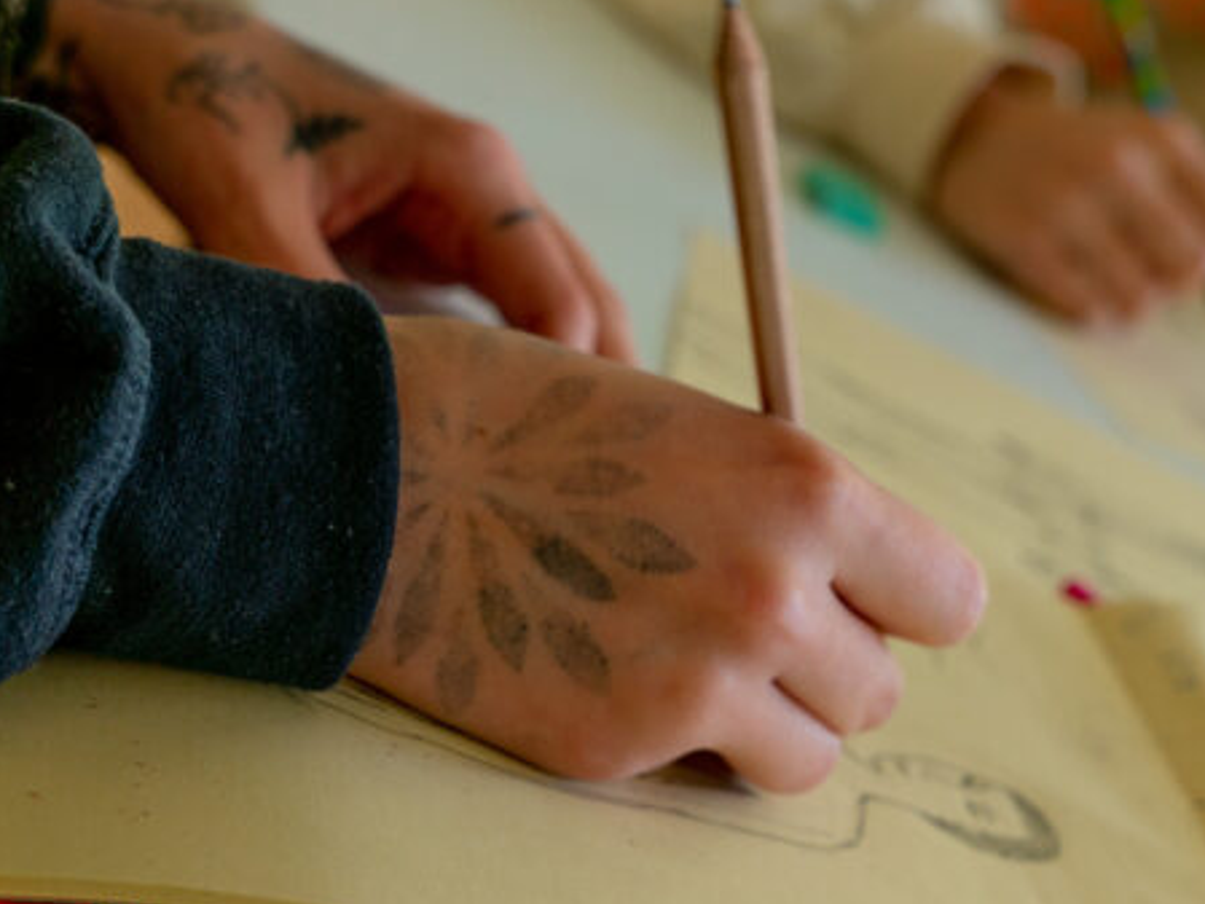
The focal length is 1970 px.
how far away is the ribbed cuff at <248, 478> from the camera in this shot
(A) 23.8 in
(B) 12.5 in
(B)
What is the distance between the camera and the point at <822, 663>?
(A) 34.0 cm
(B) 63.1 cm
(A)
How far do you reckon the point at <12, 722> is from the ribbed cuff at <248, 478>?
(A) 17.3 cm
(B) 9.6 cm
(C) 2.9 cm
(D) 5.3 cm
(D)
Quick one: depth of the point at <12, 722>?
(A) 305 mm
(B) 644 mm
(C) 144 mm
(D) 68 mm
(A)
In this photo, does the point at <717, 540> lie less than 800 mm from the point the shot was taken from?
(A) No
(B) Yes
(B)
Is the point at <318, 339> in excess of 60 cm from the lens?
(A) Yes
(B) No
(B)
